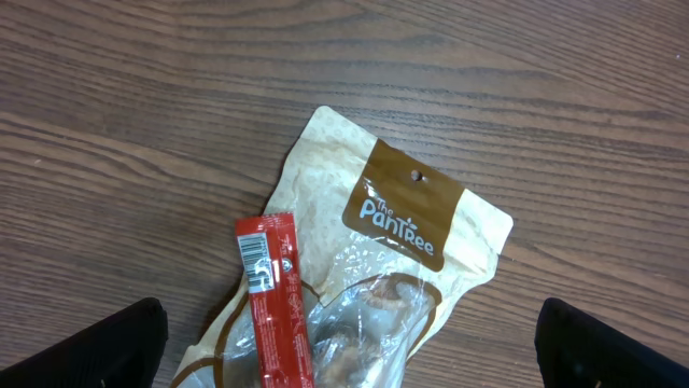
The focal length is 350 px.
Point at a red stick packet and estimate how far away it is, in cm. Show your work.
Location: (273, 302)
Endpoints: (251, 306), (301, 299)
Size in pixels = √((301 - 251)² + (306 - 299)²) = 50 px
Real size ≈ 2.8 cm
Depth = focal length · real size / size in pixels = 350 · 2.8 / 50 = 19.6 cm
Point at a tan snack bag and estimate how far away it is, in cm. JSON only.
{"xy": [409, 237], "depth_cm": 20.9}
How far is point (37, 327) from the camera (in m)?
0.205
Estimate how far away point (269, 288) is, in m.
0.194
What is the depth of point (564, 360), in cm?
8.0
